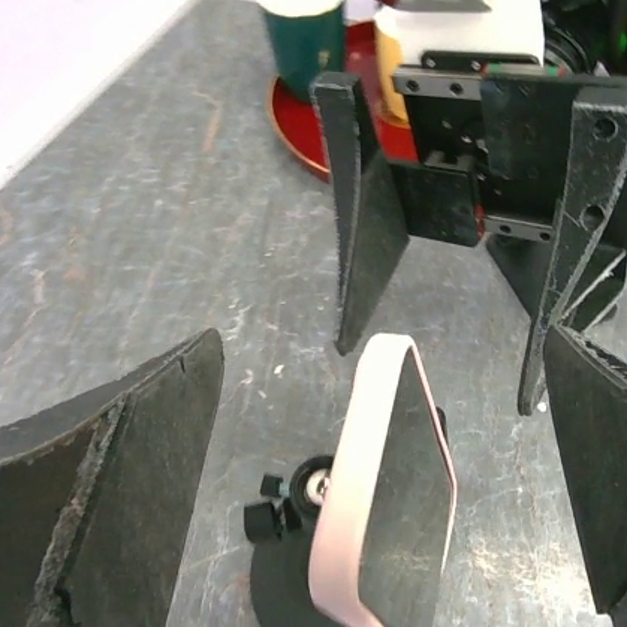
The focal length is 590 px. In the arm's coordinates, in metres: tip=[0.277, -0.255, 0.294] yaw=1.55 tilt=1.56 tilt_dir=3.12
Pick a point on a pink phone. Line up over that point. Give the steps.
Pink phone: pixel (386, 518)
Going straight down, the gripper lands at: (386, 371)
Error right in the image: about -0.001 m
Error up in the image: about -0.031 m
Image right, in the arm's axes = (cos(yaw), sin(yaw)) = (cos(1.55), sin(1.55)) = (0.021, 1.000)
Image up, in the arm's axes = (-sin(yaw), cos(yaw)) = (-1.000, 0.021)
Move = error right * image right + error up * image up = -0.001 * (0.021, 1.000) + (-0.031) * (-1.000, 0.021) = (0.031, -0.002) m
Target = tip + move = (0.277, -0.255) + (0.031, -0.002) = (0.308, -0.257) m
Distance to move = sqrt(0.031^2 + (-0.002)^2) = 0.031 m
Lined up before moving (within 0.02 m)? 0.031 >= 0.02, so no
